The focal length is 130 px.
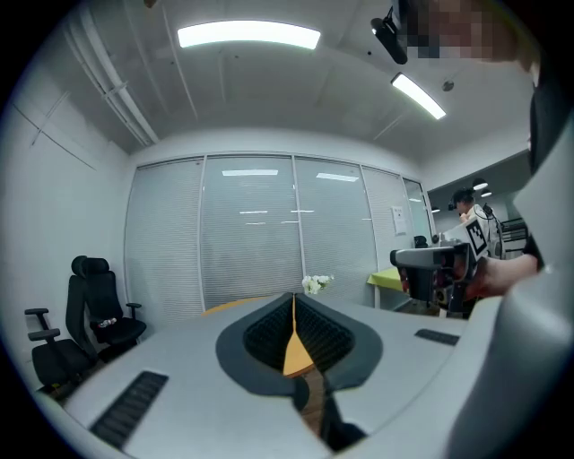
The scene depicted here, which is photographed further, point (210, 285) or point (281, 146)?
point (281, 146)

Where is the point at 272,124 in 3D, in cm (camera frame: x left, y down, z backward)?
(23.1, -151.0, -165.8)

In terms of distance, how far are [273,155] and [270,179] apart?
0.352 m

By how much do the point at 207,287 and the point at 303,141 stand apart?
2194 mm

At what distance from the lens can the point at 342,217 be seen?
5.443 ft

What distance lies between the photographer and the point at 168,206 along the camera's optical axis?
122.7 centimetres

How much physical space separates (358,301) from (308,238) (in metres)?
1.088

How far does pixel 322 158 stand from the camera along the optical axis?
1.722 m

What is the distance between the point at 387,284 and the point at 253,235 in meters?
1.633

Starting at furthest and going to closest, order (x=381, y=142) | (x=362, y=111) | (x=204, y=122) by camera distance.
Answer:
(x=381, y=142) → (x=362, y=111) → (x=204, y=122)

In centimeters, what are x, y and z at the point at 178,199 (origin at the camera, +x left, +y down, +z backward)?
(123.6, -33.2, -127.0)

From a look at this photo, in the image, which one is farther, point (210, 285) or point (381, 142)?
point (381, 142)

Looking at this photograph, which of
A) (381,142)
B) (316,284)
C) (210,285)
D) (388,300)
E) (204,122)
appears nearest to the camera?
(316,284)

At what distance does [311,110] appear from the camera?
1857 millimetres

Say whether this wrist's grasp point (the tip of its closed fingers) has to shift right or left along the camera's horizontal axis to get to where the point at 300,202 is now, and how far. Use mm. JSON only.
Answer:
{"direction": "right", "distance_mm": 141}

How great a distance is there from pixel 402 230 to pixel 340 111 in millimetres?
2418

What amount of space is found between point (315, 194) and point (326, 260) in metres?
0.817

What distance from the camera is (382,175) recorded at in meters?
1.997

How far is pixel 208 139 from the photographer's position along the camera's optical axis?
4.671ft

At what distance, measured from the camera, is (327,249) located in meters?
1.548

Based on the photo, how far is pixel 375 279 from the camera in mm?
1521

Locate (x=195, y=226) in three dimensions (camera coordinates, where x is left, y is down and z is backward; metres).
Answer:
(0.989, -0.025, -1.273)

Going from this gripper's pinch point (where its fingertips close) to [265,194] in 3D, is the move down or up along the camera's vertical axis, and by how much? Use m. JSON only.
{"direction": "up", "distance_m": 0.439}

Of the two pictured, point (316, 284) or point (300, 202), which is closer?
point (316, 284)

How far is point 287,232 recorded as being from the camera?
1.487 m

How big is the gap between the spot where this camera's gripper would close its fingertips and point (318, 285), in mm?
628

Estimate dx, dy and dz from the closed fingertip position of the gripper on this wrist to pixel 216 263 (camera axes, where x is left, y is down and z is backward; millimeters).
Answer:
(747, 302, -1169)
